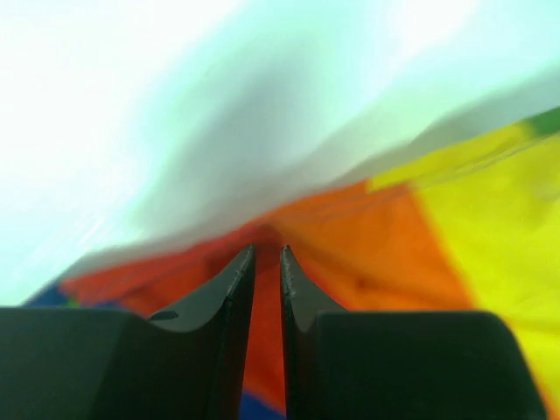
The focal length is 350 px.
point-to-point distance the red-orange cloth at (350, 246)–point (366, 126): 0.07 m.
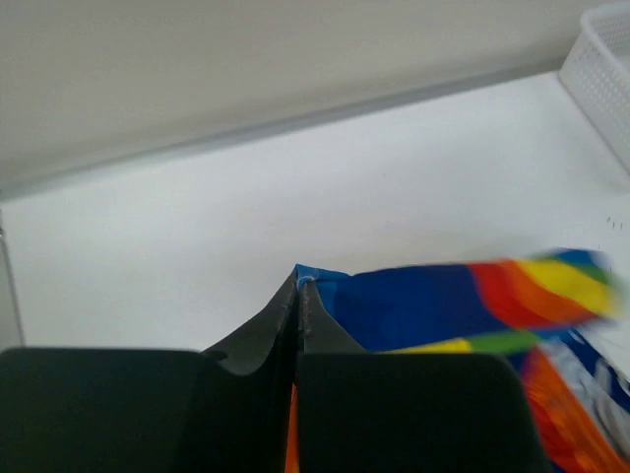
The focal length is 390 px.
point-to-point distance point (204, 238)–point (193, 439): 0.46 m.
